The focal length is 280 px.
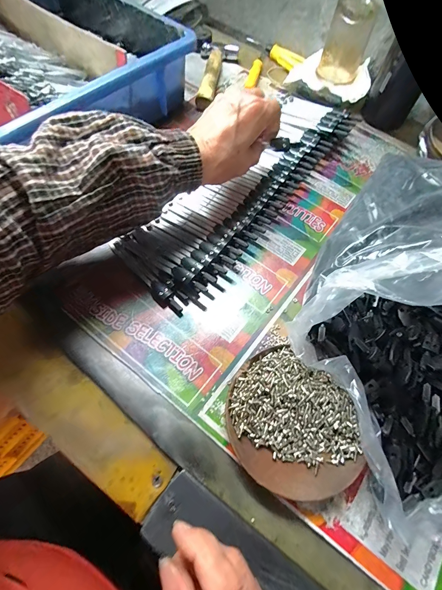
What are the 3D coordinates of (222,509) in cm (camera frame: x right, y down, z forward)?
(0.1, 15.6, 19.3)

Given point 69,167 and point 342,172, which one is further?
point 342,172

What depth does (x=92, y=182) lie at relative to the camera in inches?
8.26

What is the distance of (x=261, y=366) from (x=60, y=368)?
174mm

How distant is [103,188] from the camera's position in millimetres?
215

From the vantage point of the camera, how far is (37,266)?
0.215 metres

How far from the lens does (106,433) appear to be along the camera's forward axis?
0.217 metres

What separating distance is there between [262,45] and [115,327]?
1.777 ft

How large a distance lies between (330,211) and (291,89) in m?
0.230

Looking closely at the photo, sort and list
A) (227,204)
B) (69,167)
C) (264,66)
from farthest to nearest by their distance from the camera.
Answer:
1. (264,66)
2. (227,204)
3. (69,167)

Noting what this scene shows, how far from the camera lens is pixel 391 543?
19.6 centimetres

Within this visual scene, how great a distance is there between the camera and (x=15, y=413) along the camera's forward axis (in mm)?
567

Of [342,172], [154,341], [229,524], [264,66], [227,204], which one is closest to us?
[229,524]

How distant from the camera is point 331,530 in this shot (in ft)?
0.644

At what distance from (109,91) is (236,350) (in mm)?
305

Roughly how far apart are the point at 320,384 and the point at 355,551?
0.119 metres

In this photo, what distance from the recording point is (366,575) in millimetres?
186

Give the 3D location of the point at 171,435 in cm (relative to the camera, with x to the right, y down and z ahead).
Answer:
(-4.0, 11.4, 21.9)

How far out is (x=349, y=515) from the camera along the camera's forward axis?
203 millimetres

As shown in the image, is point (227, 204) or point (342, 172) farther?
point (342, 172)

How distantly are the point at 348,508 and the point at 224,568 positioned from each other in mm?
121

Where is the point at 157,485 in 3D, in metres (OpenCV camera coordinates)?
(-0.049, 0.146, 0.206)
